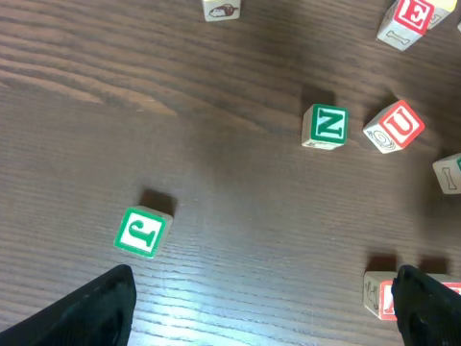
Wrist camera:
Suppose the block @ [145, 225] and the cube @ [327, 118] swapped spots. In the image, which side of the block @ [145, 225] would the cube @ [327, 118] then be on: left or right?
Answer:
left
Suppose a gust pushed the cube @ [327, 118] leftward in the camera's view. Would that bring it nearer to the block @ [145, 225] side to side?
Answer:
yes
